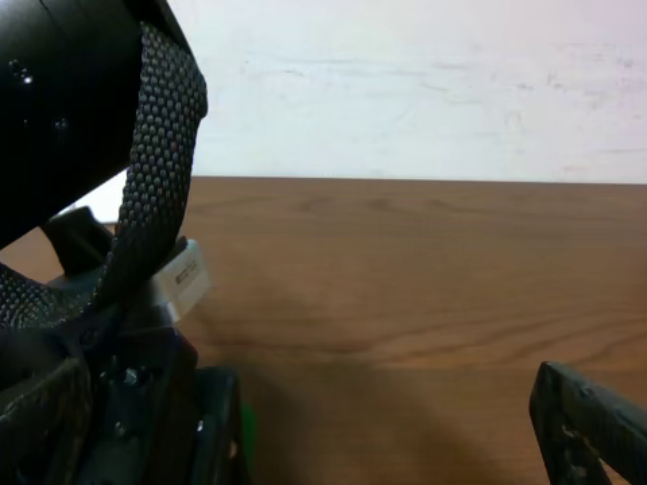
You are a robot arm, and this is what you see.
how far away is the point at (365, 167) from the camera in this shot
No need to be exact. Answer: Around 613 millimeters.
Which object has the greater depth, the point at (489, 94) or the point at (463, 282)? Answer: The point at (489, 94).
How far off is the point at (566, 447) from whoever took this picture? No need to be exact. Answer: Around 84 millimeters.
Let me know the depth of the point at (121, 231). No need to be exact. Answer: Around 97 millimeters.
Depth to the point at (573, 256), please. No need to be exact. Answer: Around 464 millimeters.
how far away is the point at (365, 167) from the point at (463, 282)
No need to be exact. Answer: Around 252 millimeters.
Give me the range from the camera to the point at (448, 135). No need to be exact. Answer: Around 592 millimeters.
